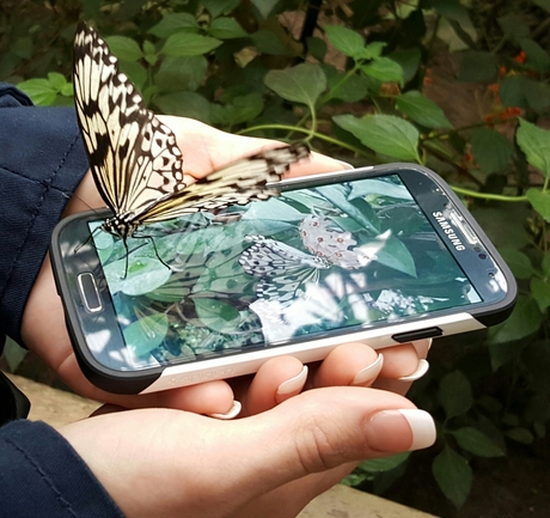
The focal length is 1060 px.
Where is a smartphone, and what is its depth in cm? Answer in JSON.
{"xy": [276, 279], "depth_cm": 34.0}
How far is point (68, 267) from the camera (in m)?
0.335
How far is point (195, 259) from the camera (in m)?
0.348
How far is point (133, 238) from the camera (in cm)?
35.0
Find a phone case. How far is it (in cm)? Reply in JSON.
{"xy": [303, 268], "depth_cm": 34.4}
